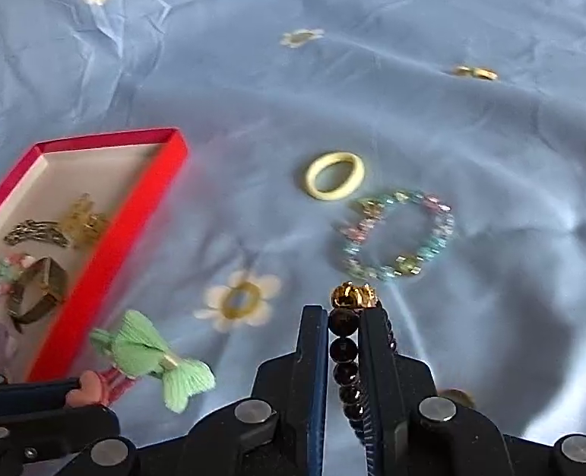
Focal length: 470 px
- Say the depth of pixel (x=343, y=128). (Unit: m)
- 0.323 m
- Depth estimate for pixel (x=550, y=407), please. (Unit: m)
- 0.156 m
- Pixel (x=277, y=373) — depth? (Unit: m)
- 0.097 m
